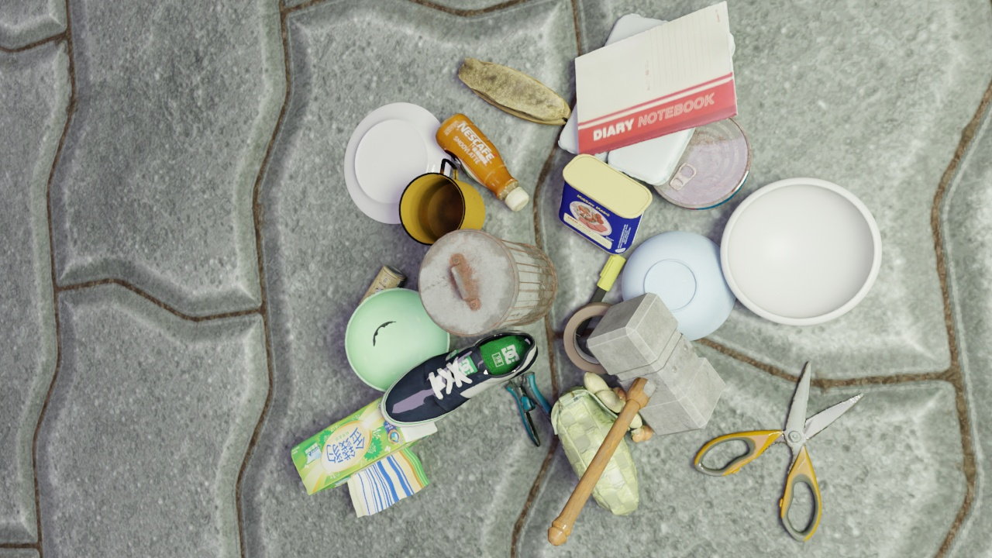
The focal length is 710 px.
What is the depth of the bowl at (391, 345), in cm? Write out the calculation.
Opposite edges: (348, 363), (427, 313)
Physical span across the line of sight ≈ 13.7 cm
Apparent span = sqrt((427 - 348)^2 + (363 - 313)^2) = 93 px
Depth = focal length * physical span / apparent span = 710 * 13.7 / 93 = 104.6 cm
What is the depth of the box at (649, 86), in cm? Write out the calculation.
Opposite edges: (646, 17), (646, 183)
Physical span across the line of sight ≈ 21.7 cm
Apparent span = 183 - 17 = 166 px
Depth = focal length * physical span / apparent span = 710 * 21.7 / 166 = 92.8 cm
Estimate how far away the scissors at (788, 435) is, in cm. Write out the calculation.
Opposite edges: (862, 396), (779, 514)
Physical span across the line of sight ≈ 18.1 cm
Apparent span = sqrt((862 - 779)^2 + (514 - 396)^2) = 144 px
Depth = focal length * physical span / apparent span = 710 * 18.1 / 144 = 89.2 cm
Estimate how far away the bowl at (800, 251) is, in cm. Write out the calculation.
Opposite edges: (719, 251), (881, 251)
Physical span across the line of sight ≈ 19.8 cm
Apparent span = 881 - 719 = 162 px
Depth = focal length * physical span / apparent span = 710 * 19.8 / 162 = 86.8 cm
